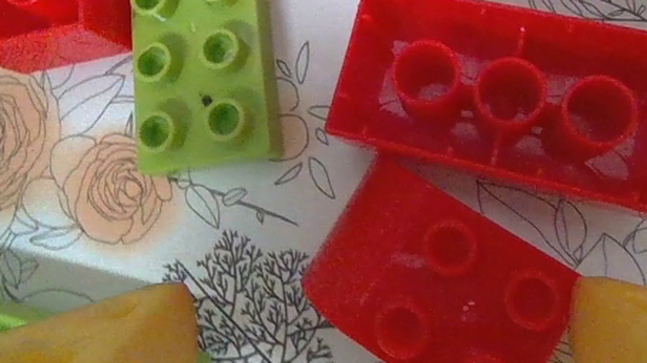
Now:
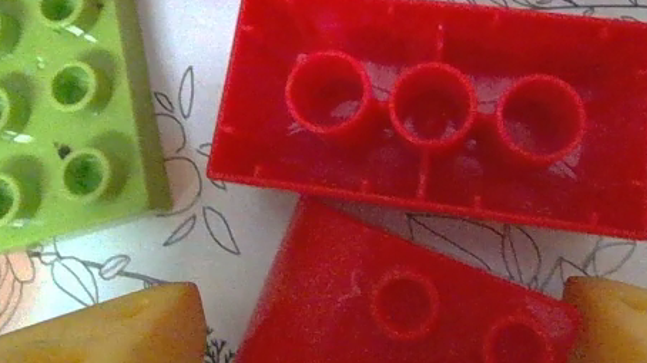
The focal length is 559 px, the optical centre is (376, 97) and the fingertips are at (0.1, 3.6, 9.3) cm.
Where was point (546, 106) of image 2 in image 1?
[605, 102]
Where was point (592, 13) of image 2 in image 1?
out of view
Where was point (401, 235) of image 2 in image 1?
[454, 195]
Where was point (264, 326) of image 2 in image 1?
[333, 245]
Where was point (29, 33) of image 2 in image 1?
[186, 3]
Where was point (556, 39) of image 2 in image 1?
[620, 48]
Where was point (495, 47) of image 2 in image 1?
[567, 50]
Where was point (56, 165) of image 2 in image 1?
[199, 110]
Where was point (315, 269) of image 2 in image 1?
[381, 210]
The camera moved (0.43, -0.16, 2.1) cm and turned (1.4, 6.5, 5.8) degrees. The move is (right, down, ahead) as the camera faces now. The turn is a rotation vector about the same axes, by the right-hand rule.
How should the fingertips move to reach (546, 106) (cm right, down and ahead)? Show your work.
Match in image 1: (605, 102)
Lens distortion: small, but the point shifts too little to triangulate reliably
Depth ≈ 8.8 cm
Right of the camera = (x − centre x) × depth ÷ focal length = (546 − 376) × 8.8 ÷ 559 = 2.7 cm
Down from the camera = (y − centre y) × depth ÷ focal length = (106 − 97) × 8.8 ÷ 559 = 0.1 cm
Offset = (right, down, depth) − fingertips = (2.7, 0.1, 8.8) − (0.1, 3.6, 9.3) = (2.6, -3.5, -0.5) cm
Between the fingers? no
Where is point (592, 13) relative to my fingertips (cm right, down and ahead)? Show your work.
Match in image 1: out of view, so can't triangulate
Depth ≈ 10.6 cm
Right of the camera = (x − centre x) × depth ÷ focal length = (592 − 376) × 10.6 ÷ 559 = 4.1 cm
Down from the camera = (y − centre y) × depth ÷ focal length = (13 − 97) × 10.6 ÷ 559 = -1.6 cm
Offset = (right, down, depth) − fingertips = (4.1, -1.6, 10.6) − (0.1, 3.6, 9.3) = (4.0, -5.2, 1.3) cm
Between the fingers? no
